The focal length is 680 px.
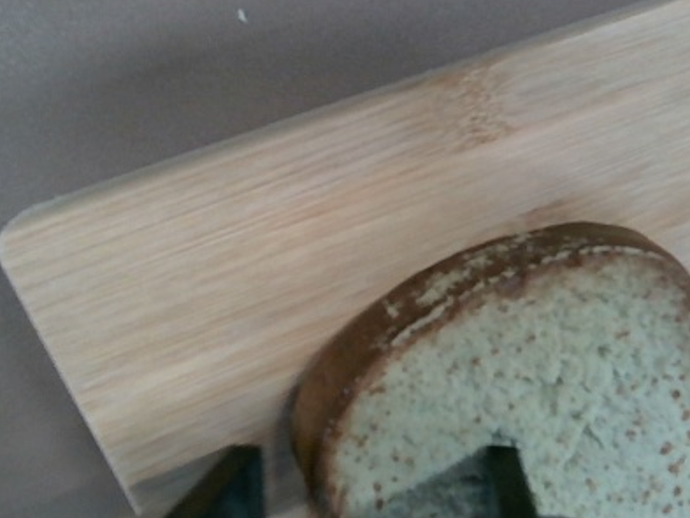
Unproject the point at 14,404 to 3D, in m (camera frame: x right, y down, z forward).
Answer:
(-0.071, 0.032, 0.157)

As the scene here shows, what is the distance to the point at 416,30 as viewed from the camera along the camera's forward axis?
152mm

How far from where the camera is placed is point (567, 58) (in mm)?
149

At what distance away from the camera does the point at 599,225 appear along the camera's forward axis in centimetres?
15.9

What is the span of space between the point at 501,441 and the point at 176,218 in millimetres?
85

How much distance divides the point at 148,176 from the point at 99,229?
0.014 m

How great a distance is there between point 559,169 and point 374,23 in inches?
2.13

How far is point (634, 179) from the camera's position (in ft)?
0.526

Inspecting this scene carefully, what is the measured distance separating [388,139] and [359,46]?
23 millimetres

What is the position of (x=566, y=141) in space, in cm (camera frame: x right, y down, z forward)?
(5.2, -2.8, 15.4)

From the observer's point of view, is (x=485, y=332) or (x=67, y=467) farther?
(x=67, y=467)

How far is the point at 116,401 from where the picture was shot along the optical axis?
14.9 cm

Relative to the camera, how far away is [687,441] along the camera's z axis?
0.542 feet

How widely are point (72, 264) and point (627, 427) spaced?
129mm

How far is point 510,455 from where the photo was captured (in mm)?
147

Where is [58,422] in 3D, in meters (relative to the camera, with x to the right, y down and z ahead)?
(-0.063, 0.036, 0.160)

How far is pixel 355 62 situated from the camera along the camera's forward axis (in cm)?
15.2

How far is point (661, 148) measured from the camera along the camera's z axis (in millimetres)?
159

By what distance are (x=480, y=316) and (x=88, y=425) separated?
0.085 metres
